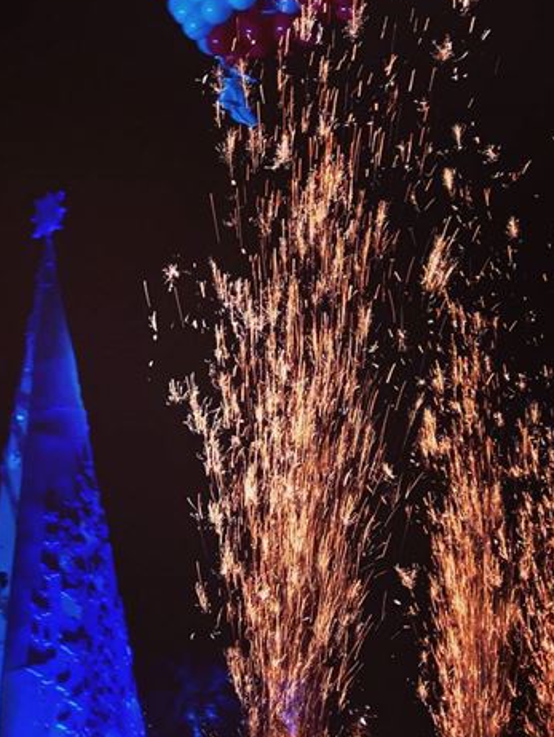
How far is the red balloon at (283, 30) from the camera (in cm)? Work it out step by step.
Endpoints: (279, 12), (273, 48)
Actual size ≈ 38.9 cm
Apparent size = √((279 - 273)² + (48 - 12)²) = 36 px
Focal length ≈ 1150 px
Distance = focal length · actual size / apparent size = 1150 · 38.9 / 36 = 1242.6 cm
